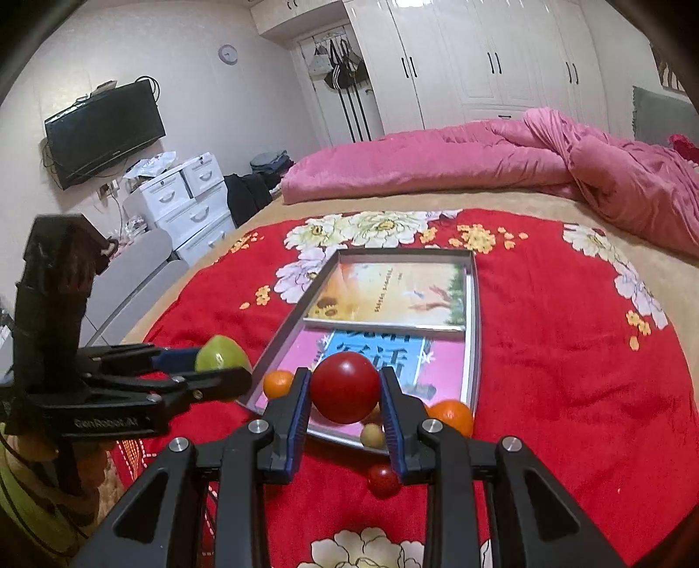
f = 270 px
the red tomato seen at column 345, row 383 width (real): 2.9 centimetres
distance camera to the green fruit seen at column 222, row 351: 16.5 centimetres
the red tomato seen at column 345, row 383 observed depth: 10.3 centimetres
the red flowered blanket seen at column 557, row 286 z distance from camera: 28.1 centimetres
